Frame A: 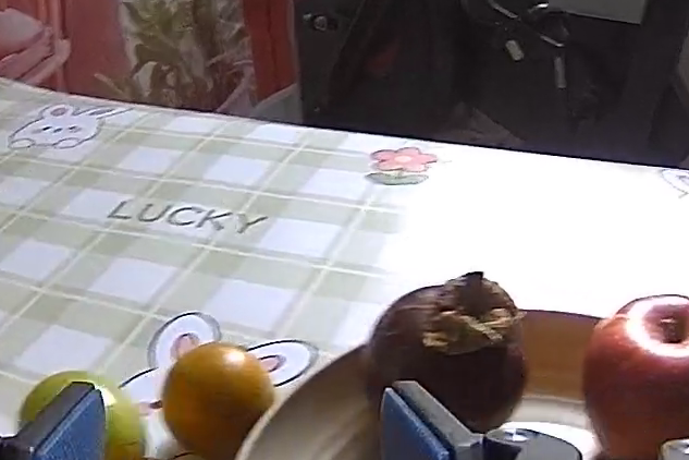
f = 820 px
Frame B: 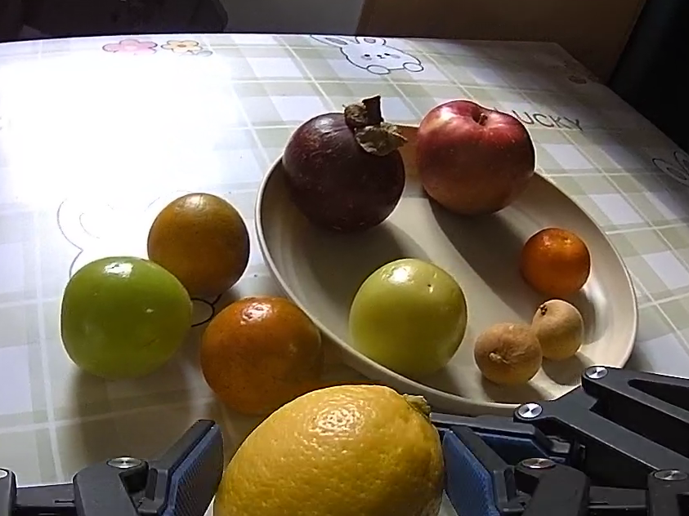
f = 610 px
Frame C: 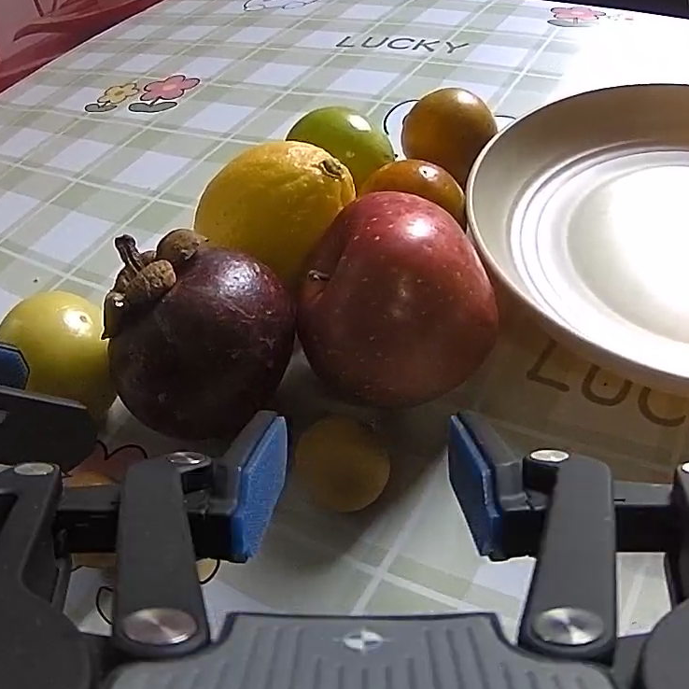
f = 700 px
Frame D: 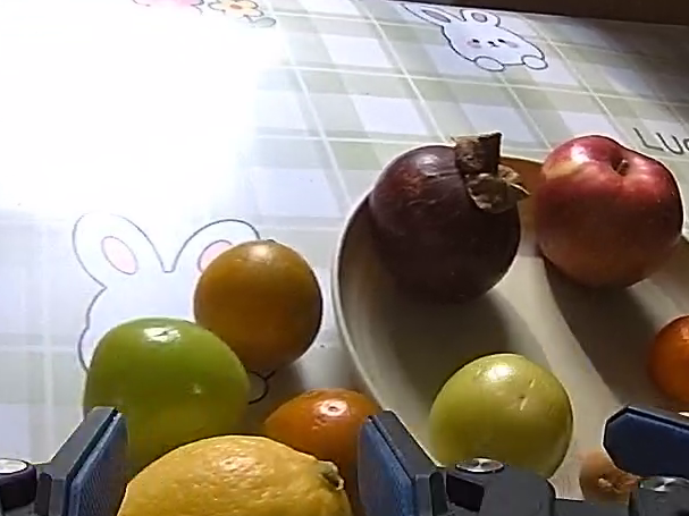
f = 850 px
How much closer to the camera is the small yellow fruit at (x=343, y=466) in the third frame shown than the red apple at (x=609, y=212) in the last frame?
12.8 cm
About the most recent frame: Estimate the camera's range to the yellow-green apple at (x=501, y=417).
24.2 cm
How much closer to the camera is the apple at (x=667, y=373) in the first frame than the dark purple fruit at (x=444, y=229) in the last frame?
7.3 cm
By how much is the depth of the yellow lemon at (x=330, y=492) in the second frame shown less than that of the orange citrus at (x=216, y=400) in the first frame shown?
15.8 cm
